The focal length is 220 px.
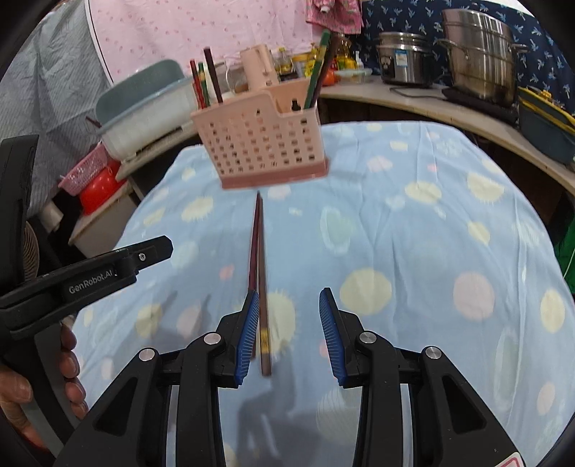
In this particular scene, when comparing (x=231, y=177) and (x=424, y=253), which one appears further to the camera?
(x=231, y=177)

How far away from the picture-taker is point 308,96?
9.33 inches

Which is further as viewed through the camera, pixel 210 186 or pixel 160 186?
pixel 160 186

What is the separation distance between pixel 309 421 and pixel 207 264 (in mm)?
202

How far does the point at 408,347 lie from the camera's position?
0.459ft

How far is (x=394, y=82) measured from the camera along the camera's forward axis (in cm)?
69.3

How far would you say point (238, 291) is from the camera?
8.51 inches

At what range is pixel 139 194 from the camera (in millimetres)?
656

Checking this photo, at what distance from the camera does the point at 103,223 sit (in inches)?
24.10

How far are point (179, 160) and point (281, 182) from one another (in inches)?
15.07

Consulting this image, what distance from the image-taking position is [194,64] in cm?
26.7

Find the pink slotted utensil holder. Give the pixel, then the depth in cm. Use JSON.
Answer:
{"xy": [262, 143], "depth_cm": 29.7}

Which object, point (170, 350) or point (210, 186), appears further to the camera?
point (210, 186)

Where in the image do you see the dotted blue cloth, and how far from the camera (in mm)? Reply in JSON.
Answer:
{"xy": [413, 251], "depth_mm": 196}

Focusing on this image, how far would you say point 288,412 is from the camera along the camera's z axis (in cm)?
12.7

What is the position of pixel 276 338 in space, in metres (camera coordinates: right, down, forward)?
(-0.011, 0.081, 0.174)

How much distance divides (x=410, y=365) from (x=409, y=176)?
283 mm

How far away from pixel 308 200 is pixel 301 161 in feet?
0.224

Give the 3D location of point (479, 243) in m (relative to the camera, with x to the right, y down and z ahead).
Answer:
(0.203, 0.001, 0.173)
